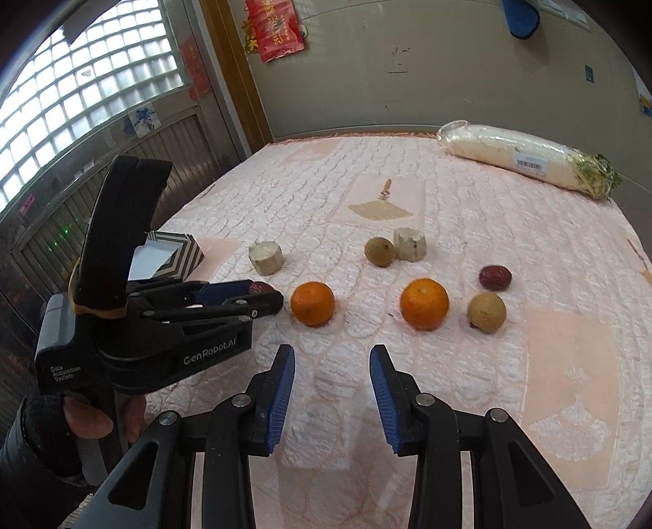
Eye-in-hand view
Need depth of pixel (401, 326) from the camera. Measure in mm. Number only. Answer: 169
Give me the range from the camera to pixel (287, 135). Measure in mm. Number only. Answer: 743
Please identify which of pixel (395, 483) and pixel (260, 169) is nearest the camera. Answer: pixel (395, 483)
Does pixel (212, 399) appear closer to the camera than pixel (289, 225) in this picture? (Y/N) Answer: Y.
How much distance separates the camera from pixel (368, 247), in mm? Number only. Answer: 207
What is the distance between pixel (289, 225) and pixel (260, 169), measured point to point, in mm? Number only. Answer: 280
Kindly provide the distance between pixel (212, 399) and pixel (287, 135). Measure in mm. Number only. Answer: 848
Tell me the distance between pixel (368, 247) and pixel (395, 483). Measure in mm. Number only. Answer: 176
